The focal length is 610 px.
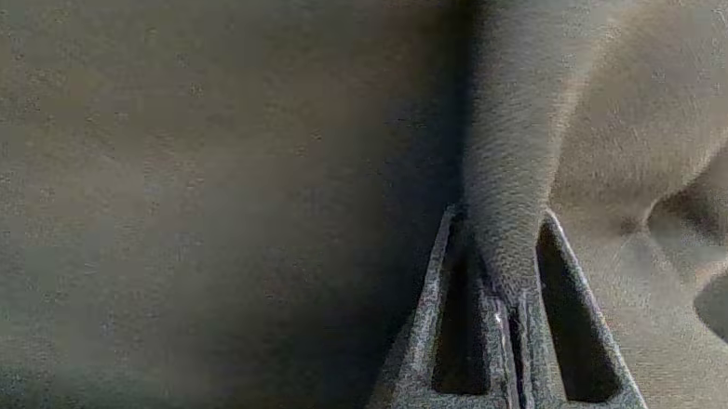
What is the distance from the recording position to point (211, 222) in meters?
0.124

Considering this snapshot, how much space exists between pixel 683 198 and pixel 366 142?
0.313 feet

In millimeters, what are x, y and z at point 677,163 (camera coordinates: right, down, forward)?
(81, -11, 148)

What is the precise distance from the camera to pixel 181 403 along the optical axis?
0.412 feet

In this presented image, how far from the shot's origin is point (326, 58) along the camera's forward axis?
122mm

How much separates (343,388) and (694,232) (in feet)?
0.358

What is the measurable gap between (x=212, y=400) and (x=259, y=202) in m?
0.042

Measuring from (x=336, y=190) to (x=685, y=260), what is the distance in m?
0.104

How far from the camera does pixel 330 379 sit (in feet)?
0.443

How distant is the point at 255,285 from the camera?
0.418ft

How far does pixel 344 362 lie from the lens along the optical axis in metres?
0.135

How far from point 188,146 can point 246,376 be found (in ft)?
0.159

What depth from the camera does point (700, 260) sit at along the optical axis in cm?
16.3

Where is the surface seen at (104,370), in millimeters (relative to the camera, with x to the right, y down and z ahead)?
(-48, 32, 120)

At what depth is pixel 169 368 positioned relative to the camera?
4.89 inches

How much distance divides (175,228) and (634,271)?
0.110m

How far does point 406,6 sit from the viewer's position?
0.396 ft

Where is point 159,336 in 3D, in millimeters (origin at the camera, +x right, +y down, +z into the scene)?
(-39, 26, 123)
